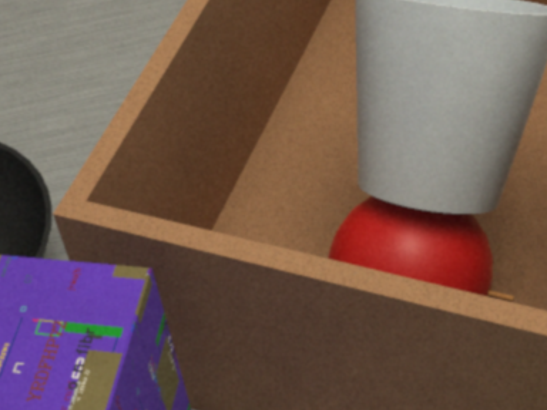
**Question:** How far away from the viewer does the spot at pixel (513, 355) sit (cm)? Answer in JSON.
**Answer:** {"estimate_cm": 43.6}

**Question:** Distance of the cup at (445, 93) from the lens (cm)? Answer in JSON.
**Answer:** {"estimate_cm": 48.3}

**Question:** Depth reading at the spot at pixel (74, 182) (cm)? Answer in JSON.
**Answer:** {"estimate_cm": 48.8}

**Question:** From where this photo was taken, how far away is the spot at pixel (299, 24) (cm)? Answer in JSON.
**Answer:** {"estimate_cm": 68.1}

**Question:** In this image, which is closer: the spot at pixel (13, 278) or the spot at pixel (389, 125)? Answer in JSON.
**Answer:** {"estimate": "spot at pixel (13, 278)"}

**Question:** Which one is more in the foreground, the spot at pixel (44, 345) or the spot at pixel (523, 292)? Answer in JSON.
**Answer:** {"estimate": "spot at pixel (44, 345)"}

